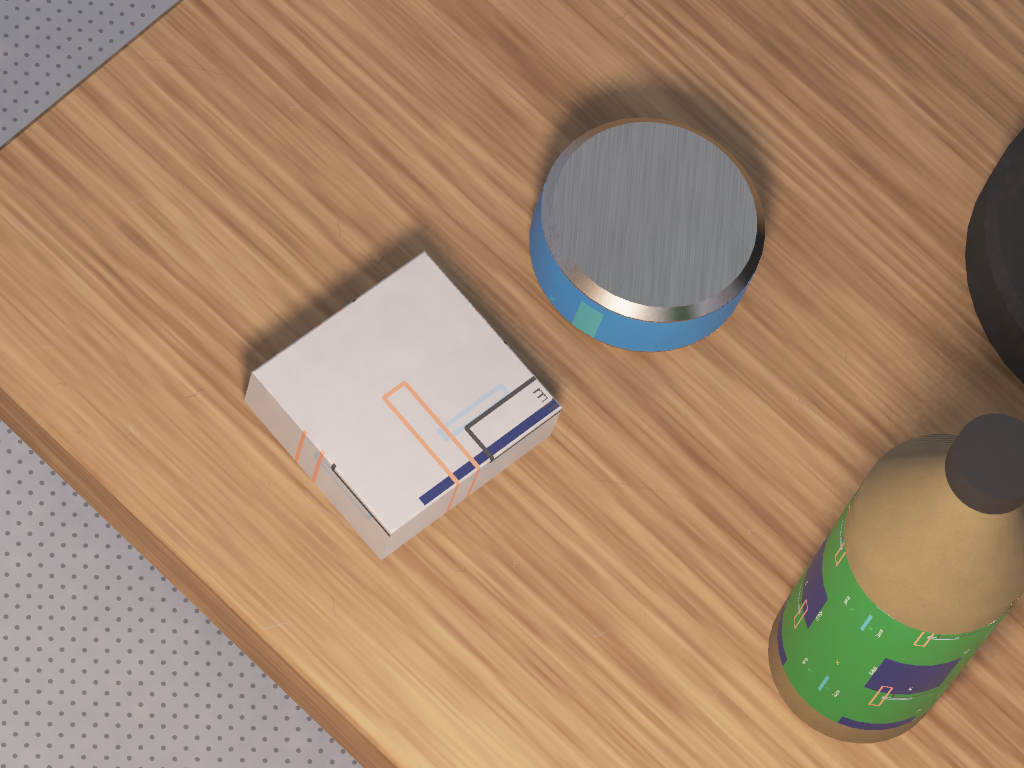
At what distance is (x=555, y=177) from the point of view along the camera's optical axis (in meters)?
1.427

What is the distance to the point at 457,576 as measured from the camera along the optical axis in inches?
54.79

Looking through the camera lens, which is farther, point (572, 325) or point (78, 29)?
point (78, 29)

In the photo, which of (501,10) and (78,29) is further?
(78,29)

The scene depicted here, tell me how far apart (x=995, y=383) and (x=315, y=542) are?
0.889ft

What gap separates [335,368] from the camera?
4.550 ft

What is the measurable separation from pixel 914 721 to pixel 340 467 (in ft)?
0.742

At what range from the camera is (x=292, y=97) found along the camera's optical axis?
1.461m

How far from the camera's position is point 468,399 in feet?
4.563

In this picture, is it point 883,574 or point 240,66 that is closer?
point 883,574

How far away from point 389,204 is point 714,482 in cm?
16.2

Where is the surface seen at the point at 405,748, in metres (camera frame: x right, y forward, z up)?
(-0.038, 1.361, -0.129)

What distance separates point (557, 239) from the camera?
1416 millimetres

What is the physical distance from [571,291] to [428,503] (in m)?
0.104

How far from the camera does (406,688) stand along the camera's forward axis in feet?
4.497

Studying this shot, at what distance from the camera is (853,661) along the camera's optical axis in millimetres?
1330

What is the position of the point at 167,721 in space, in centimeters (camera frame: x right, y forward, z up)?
(-18.3, 204.5, -17.9)
